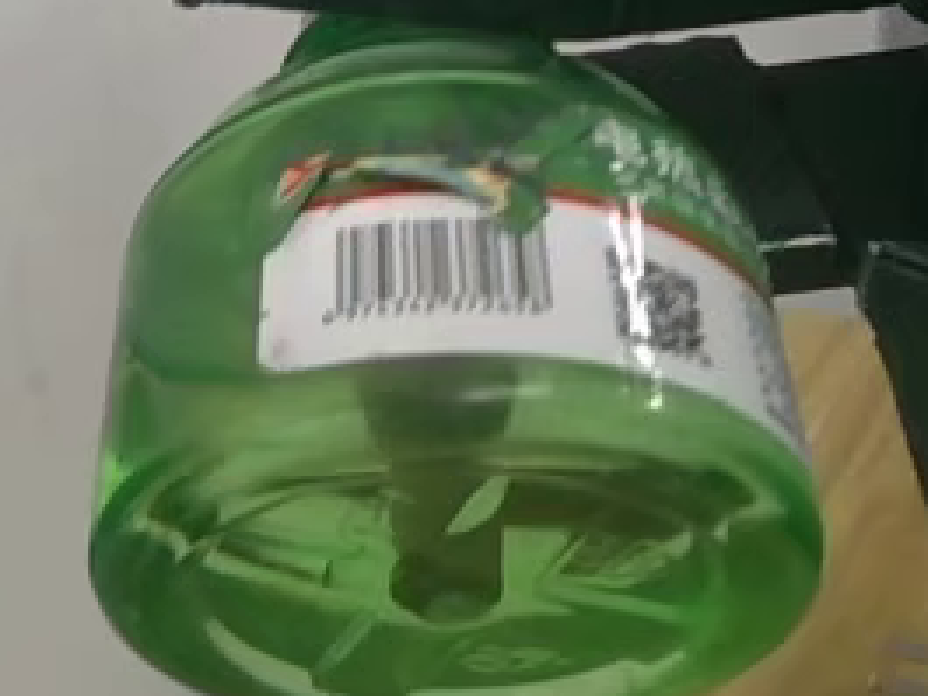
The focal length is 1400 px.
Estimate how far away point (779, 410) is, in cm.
8.2
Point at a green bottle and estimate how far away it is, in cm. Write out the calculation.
Pixel: (456, 466)
Endpoints: (117, 348), (799, 427)
Size in pixels = sqrt((799 - 117)**2 + (427 - 348)**2) = 687 px
Physical size ~ 4.1 cm
Distance from the camera = focal length * physical size / size in pixels = 1400 * 4.1 / 687 = 8.4 cm
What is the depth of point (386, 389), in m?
0.075
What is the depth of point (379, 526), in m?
0.082
